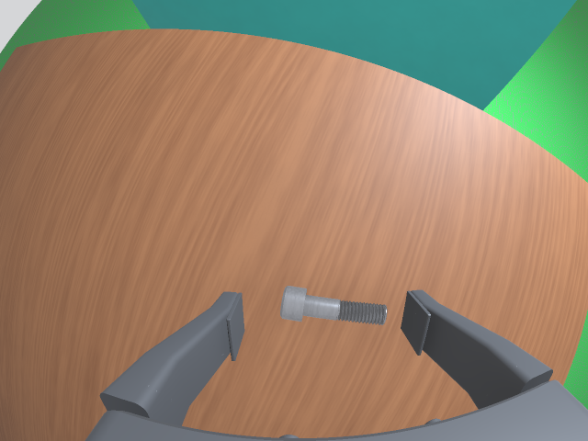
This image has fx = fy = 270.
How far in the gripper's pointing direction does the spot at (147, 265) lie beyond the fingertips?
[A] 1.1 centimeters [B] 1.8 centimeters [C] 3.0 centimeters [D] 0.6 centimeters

C

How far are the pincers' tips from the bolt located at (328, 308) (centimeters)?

0.3 centimeters.

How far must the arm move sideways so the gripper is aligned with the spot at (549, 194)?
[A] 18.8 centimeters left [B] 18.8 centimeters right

B

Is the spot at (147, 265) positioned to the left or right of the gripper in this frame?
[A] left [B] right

A

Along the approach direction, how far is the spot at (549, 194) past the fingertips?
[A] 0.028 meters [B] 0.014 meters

A

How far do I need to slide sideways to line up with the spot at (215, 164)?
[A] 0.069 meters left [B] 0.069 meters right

A

